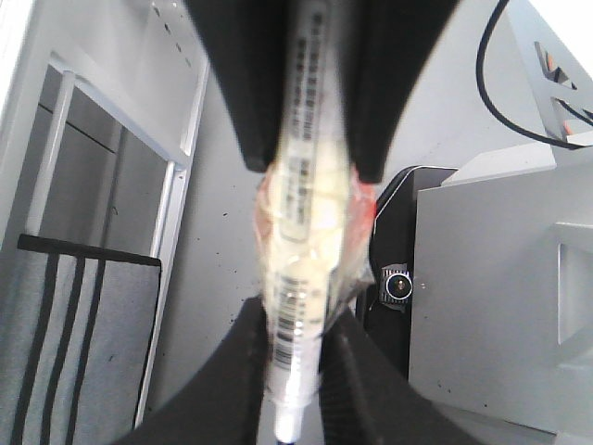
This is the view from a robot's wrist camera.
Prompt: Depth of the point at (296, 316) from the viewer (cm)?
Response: Close to 9.7 cm.

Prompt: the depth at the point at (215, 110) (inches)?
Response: 44.0 in or so.

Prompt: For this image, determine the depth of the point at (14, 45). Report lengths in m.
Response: 0.259 m.

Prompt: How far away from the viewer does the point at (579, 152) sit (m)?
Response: Maybe 0.472 m.

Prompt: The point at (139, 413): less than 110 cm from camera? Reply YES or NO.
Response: YES.

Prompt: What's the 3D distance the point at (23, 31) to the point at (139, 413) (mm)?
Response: Approximately 517 mm.

